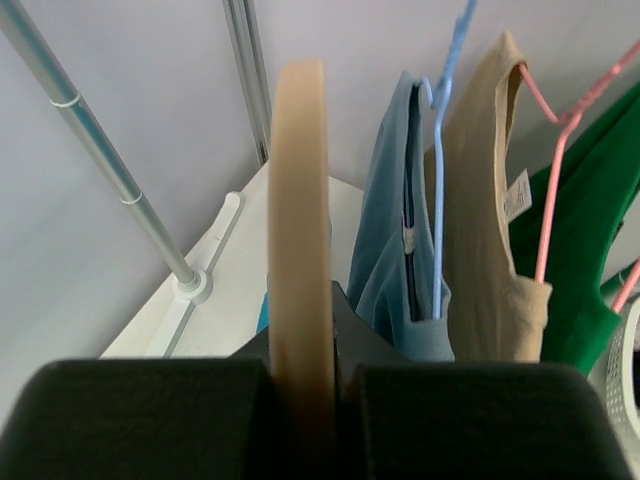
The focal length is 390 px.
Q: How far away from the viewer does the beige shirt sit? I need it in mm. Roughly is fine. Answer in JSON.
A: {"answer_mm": 301}
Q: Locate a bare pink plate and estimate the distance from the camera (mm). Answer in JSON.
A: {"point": null, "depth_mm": null}
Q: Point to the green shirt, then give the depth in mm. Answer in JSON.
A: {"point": [590, 250], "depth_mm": 275}
